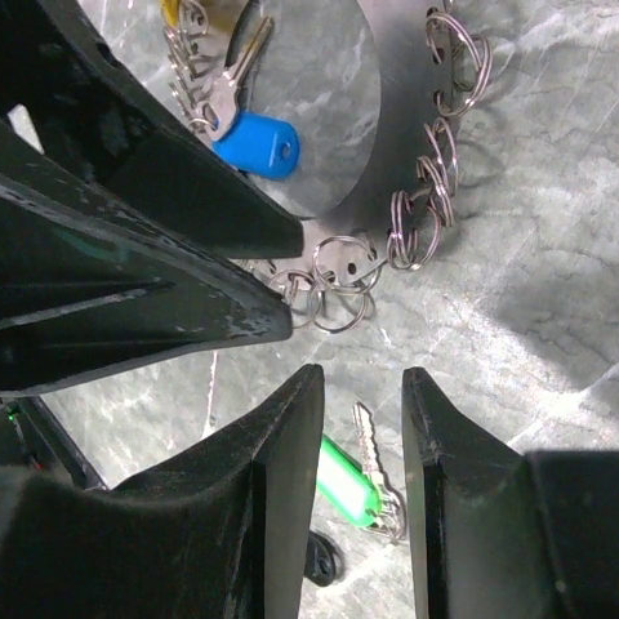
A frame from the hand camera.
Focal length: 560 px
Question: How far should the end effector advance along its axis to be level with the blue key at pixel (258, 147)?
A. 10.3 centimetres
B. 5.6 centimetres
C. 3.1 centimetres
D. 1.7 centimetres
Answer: A. 10.3 centimetres

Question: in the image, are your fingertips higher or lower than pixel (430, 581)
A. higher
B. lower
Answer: A. higher

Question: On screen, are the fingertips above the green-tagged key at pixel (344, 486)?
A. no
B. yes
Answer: B. yes

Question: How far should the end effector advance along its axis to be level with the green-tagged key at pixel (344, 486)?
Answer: 0.7 centimetres

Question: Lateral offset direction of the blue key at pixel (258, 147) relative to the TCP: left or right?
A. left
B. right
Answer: A. left

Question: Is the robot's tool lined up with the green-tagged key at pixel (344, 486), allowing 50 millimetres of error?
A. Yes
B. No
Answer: B. No

